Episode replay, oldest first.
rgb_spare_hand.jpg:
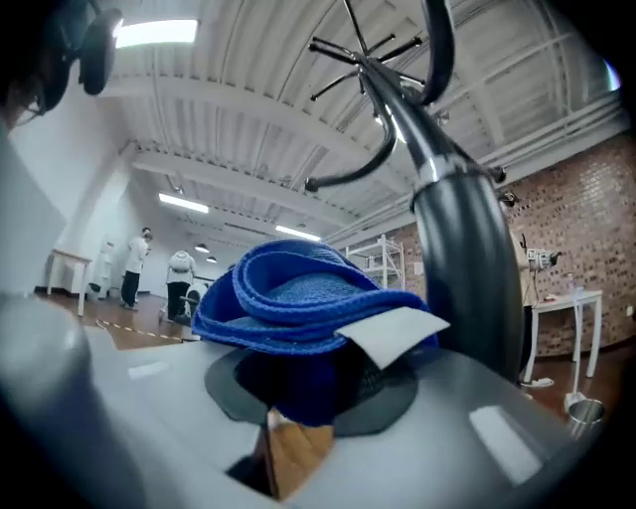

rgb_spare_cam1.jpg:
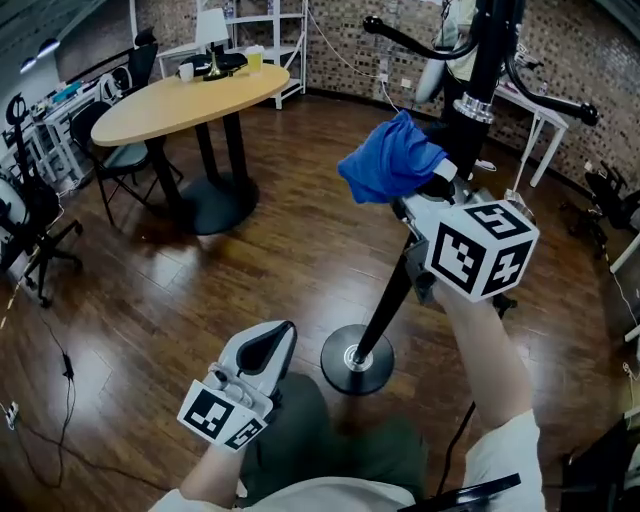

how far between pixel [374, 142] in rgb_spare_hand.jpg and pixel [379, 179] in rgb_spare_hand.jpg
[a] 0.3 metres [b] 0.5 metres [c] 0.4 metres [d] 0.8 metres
[b]
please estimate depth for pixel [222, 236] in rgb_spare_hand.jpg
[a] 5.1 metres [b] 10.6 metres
[a]
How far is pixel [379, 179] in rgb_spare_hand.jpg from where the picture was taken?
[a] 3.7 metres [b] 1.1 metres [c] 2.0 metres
[c]
